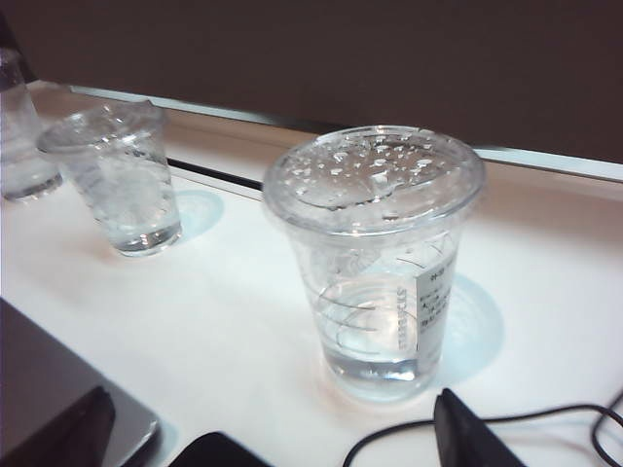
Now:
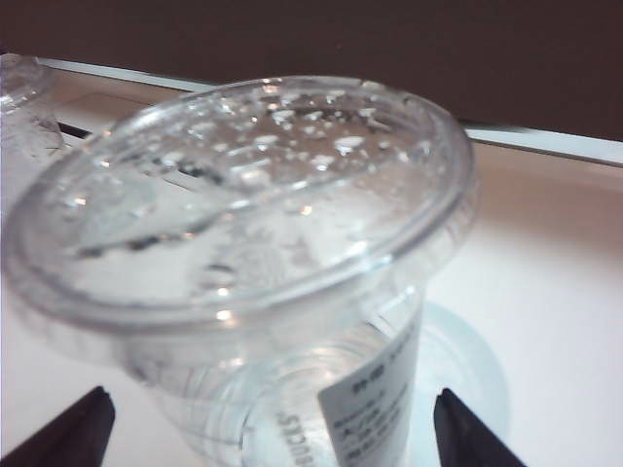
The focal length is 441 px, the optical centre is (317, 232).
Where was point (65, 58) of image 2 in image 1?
[103, 90]
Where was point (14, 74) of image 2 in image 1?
[141, 114]
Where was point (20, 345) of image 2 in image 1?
[151, 311]
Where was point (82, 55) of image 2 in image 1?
[121, 88]
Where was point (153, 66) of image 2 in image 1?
[191, 98]
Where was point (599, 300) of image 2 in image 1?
[560, 263]
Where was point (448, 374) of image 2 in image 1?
[462, 310]
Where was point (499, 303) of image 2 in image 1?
[493, 268]
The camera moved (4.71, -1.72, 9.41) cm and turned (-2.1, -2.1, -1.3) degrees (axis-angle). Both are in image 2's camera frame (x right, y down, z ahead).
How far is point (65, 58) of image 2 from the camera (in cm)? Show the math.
Same point in image 1: (103, 90)
Lens distortion: small
Without the rotation = (103, 90) rotated by (2.1, 2.1, 1.3) degrees = (123, 70)
Disparity in x = 123 - 65 = 58 px
Pixels from centre = 123 - 317 = -194 px
Depth = (focal length * move right - pixels from centre * move ahead) / disparity = (441 * 4.71 - (-194) * 9.41) / 58 = (2077.11 - (-1825.54)) / 58 = 3902.65 / 58 = 67.3 cm
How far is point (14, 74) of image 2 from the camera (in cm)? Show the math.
Same point in image 1: (141, 114)
Lens distortion: small
Without the rotation = (141, 114) rotated by (2.1, 2.1, 1.3) degrees = (161, 94)
Disparity in x = 161 - 14 = 147 px
Pixels from centre = 161 - 317 = -156 px
Depth = (focal length * move right - pixels from centre * move ahead) / disparity = (441 * 4.71 - (-156) * 9.41) / 147 = (2077.11 - (-1467.96)) / 147 = 3545.07 / 147 = 24.1 cm
